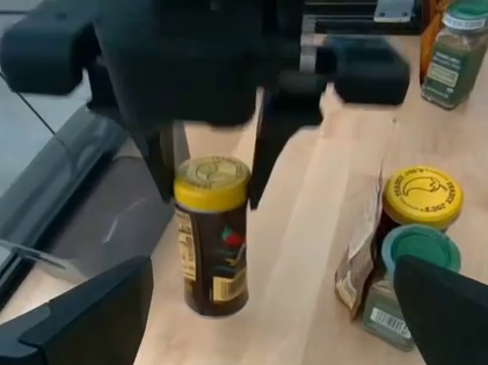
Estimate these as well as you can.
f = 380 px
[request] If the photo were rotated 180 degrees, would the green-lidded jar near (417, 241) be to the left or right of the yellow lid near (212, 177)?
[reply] Left.
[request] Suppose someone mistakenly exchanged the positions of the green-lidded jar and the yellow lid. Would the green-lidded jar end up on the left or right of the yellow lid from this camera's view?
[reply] Left.
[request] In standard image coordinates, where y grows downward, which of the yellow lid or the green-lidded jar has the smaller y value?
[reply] The yellow lid.
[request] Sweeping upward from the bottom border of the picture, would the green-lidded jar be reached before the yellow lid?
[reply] Yes.
